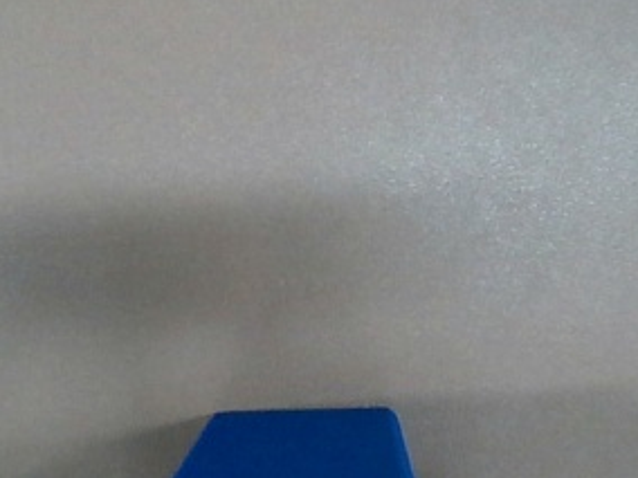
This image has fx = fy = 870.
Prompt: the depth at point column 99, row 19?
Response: approx. 20.8 cm

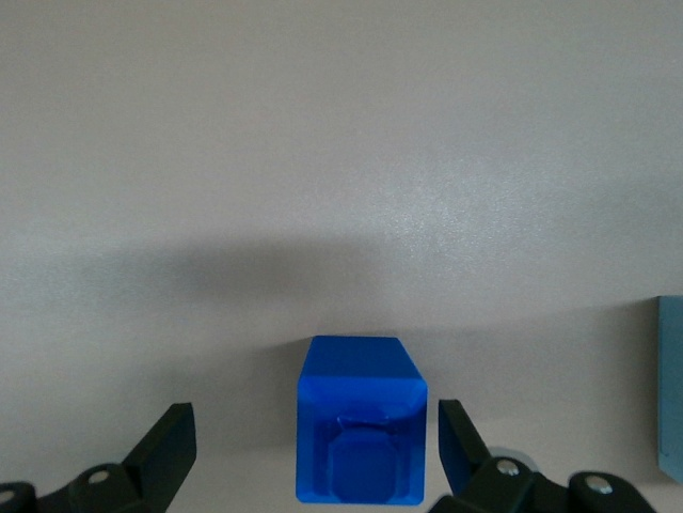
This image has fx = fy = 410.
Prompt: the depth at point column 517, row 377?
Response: approx. 21.3 cm

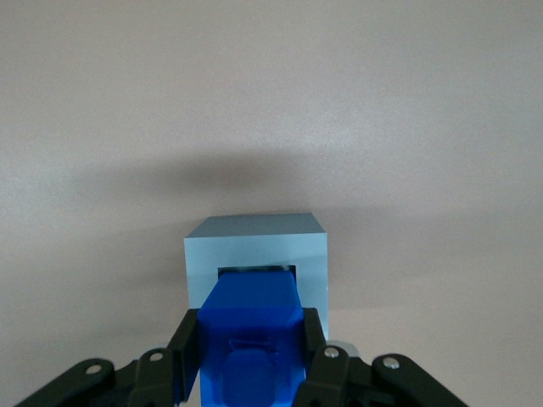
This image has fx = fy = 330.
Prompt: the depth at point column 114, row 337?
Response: approx. 29.8 cm

